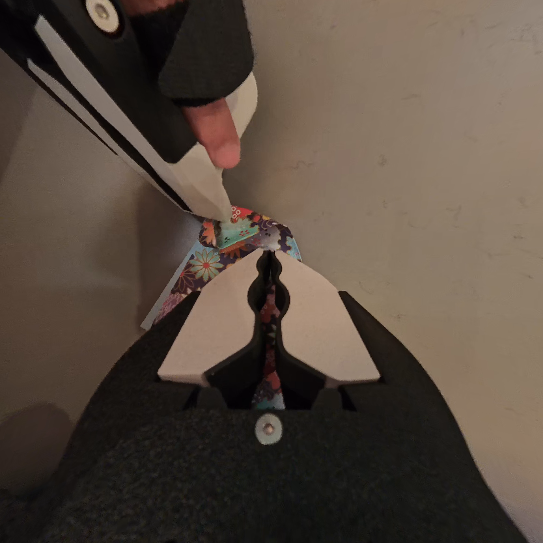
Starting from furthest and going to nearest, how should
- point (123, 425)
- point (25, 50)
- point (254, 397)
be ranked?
point (254, 397), point (25, 50), point (123, 425)

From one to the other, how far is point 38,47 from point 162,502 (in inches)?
5.46

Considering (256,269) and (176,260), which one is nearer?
(256,269)

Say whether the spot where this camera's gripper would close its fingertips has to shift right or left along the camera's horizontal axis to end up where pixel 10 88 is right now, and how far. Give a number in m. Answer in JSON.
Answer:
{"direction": "left", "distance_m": 0.168}

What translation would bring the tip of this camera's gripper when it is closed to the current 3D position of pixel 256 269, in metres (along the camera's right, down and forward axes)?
(-0.006, 0.010, -0.036)

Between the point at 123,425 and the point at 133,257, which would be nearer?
the point at 123,425

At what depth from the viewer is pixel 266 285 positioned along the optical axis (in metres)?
0.141

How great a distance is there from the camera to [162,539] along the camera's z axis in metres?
0.036

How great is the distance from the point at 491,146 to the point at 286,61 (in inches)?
5.71

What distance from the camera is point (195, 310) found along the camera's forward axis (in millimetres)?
84

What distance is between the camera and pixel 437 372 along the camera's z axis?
14.4cm

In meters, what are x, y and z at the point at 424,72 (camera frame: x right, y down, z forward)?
(0.100, -0.130, 0.149)

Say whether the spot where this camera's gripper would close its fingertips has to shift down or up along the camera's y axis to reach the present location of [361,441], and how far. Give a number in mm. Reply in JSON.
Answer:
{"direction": "down", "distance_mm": 46}

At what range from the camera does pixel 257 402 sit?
0.469 feet

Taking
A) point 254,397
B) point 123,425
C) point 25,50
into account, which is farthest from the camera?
point 254,397

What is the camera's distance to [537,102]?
14.8cm

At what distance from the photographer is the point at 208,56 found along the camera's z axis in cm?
6.3

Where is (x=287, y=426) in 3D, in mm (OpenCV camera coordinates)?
(3, 34, 50)

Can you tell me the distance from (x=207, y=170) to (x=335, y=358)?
0.086 metres

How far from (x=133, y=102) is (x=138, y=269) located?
106 millimetres

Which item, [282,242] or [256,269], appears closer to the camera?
[256,269]

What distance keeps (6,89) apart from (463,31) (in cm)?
30.0

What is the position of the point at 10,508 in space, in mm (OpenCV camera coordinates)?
(-160, 146, 140)

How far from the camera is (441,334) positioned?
145 millimetres

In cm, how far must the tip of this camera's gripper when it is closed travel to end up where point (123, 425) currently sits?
10.7

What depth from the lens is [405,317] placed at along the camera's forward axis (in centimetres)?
14.5

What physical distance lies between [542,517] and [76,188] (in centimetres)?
35.7
